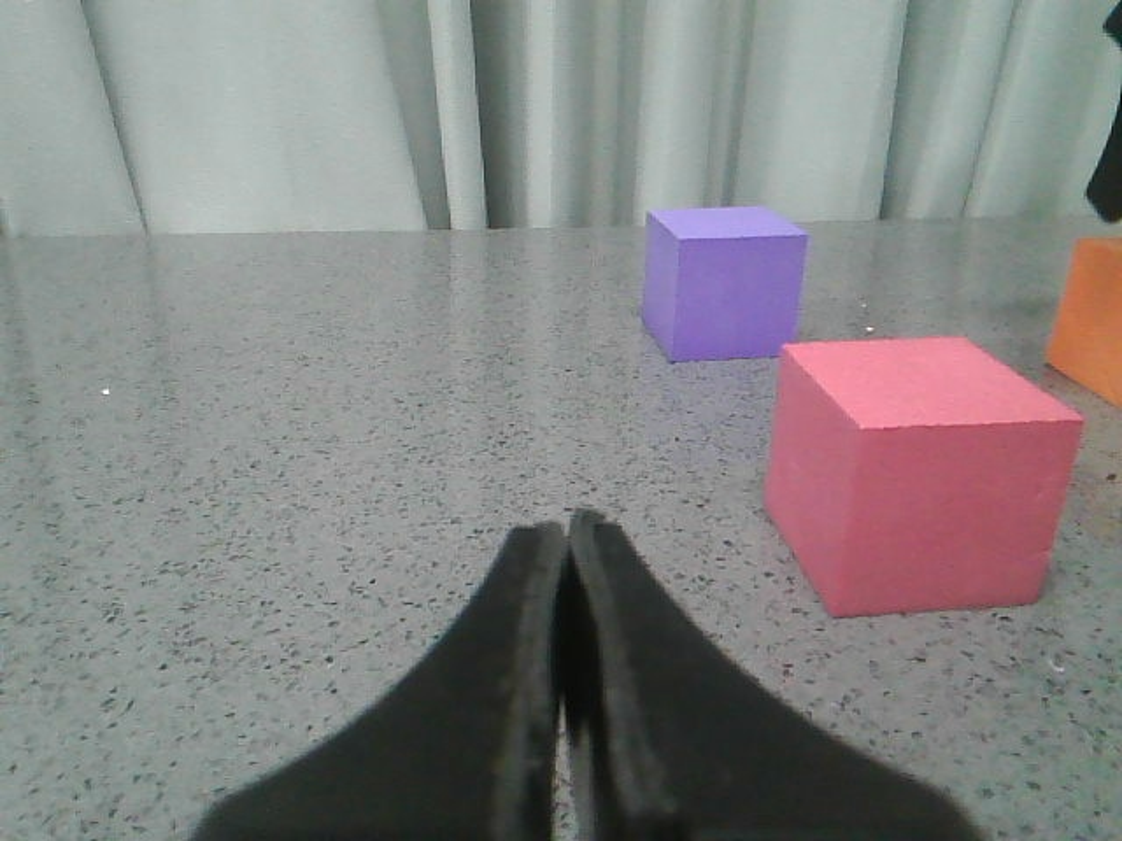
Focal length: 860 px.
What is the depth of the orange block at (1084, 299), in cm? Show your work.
Actual span ≈ 6.3 cm
Edge pixels: (1084, 239), (1084, 384)
Span in pixels = 384 − 239 = 145 px
Depth = focal length × actual span / span in pixels = 860 × 6.3 / 145 = 37.4 cm
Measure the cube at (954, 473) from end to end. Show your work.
Actual span ≈ 8.7 cm
Edge pixels: (766, 481), (1069, 469)
Span in pixels = √((1069 − 766)² + (481 − 469)²) = 303 px
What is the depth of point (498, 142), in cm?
65.1
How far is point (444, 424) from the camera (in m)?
0.35
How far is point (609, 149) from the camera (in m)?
0.67
